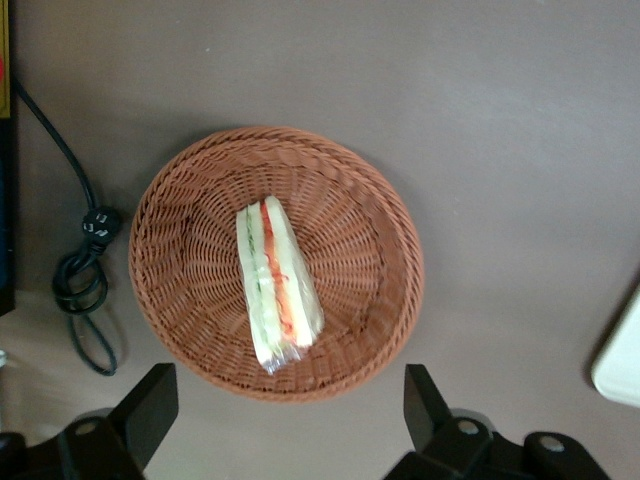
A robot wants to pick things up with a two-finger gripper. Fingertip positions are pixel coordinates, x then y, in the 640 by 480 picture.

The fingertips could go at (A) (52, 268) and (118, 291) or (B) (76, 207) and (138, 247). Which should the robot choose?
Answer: A

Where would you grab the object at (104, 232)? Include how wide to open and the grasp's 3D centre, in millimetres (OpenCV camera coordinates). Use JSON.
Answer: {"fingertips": [[56, 260], [117, 294]], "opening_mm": 78, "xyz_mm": [-277, 38, 453]}

